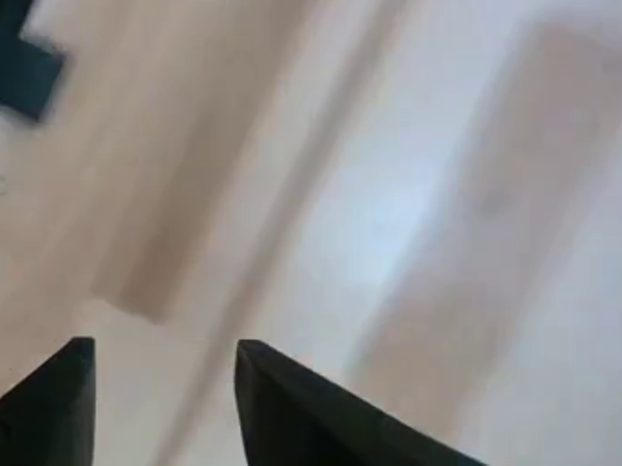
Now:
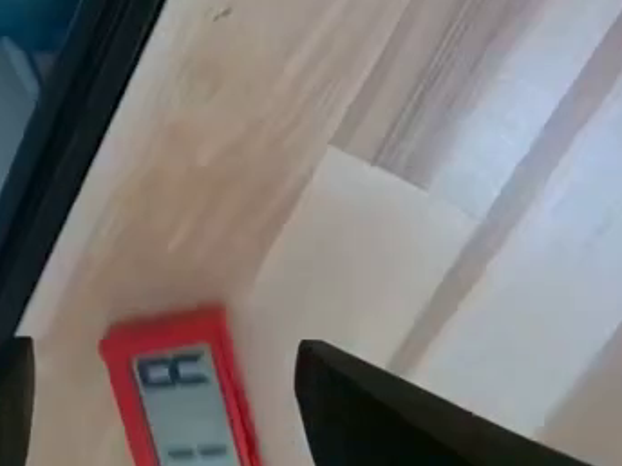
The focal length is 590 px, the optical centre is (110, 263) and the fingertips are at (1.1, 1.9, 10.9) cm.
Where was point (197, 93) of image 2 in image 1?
out of view
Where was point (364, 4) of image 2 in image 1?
[101, 191]
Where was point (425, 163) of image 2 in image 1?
[158, 305]
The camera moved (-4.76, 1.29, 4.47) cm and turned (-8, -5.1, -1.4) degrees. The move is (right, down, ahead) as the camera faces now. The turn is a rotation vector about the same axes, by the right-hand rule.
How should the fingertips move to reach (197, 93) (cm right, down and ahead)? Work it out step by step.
In image 1: out of view, so can't triangulate
Estimated depth ≈ 15.6 cm
Right of the camera = (x - centre x) * depth / focal length = (197 - 110) * 15.6 / 590 = 2.3 cm
Down from the camera = (y - centre y) * depth / focal length = (93 - 263) * 15.6 / 590 = -4.5 cm
From the fingertips = (right, down, depth) - fingertips = (2.3, -4.5, 15.6) - (1.1, 1.9, 10.9) = (1.2, -6.4, 4.7) cm
Between the fingers? no
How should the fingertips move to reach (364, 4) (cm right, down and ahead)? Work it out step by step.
In image 1: (101, 191)
Lens distortion: small
Corrected for the turn = (101, 191) rotated by (8, 5.1, 1.4) degrees = (157, 105)
Shift in x = 157 - 364 = -207 px
Pixels from centre = 157 - 110 = 47 px
Depth = (focal length * move right - pixels from centre * move ahead) / shift = (590 * (-4.76) - 47 * 4.47) / (-207) = (-2808.4 - 210.09) / (-207) = -3018.49 / (-207) = 14.6 cm
Right of the camera = (x - centre x) * depth / focal length = (364 - 110) * 14.6 / 590 = 6.3 cm
Down from the camera = (y - centre y) * depth / focal length = (4 - 263) * 14.6 / 590 = -6.4 cm
From the fingertips = (right, down, depth) - fingertips = (6.3, -6.4, 14.6) - (1.1, 1.9, 10.9) = (5.2, -8.3, 3.7) cm
Between the fingers? no
